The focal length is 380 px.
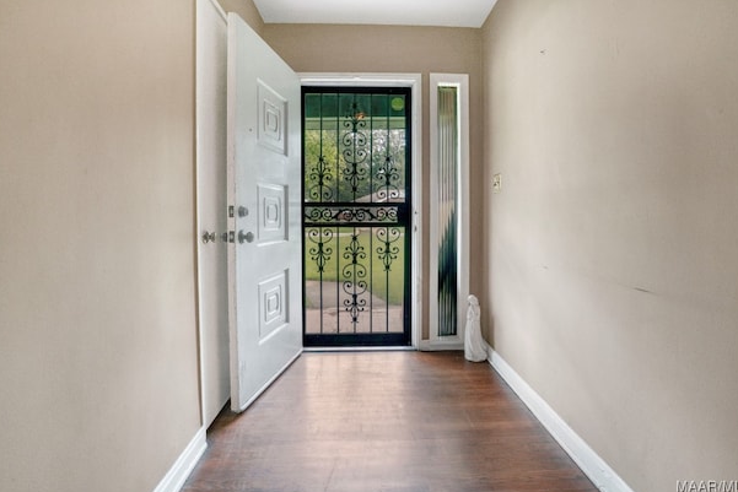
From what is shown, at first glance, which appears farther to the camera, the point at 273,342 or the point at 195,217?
the point at 273,342

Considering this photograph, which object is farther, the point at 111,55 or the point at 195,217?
the point at 195,217

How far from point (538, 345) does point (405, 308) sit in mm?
1186

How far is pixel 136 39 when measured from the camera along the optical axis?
1177mm

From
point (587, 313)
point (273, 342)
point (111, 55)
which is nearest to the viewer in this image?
point (111, 55)

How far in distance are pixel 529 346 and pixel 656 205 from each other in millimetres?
1117

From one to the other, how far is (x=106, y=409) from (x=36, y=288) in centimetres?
43

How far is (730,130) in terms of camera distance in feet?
3.14

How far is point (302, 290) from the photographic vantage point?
295 cm

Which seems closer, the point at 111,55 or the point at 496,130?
the point at 111,55

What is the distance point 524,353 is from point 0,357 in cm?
215

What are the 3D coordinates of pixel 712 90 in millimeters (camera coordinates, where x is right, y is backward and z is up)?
(891, -997, 406)

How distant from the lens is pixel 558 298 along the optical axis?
5.85ft

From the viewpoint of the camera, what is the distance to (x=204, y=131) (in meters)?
1.70

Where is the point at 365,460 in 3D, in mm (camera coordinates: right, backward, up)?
(-16, -1587, -887)

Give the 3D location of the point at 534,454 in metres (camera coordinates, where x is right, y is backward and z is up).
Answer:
(0.70, -1.63, -0.88)

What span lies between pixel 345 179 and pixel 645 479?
2.34m

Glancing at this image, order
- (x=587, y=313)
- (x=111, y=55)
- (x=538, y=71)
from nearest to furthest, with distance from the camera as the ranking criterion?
1. (x=111, y=55)
2. (x=587, y=313)
3. (x=538, y=71)

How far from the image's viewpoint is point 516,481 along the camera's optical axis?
147cm

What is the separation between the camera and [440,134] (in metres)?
2.80

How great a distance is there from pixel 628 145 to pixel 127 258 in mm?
1673

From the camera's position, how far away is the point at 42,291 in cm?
85

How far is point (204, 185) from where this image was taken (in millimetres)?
1708
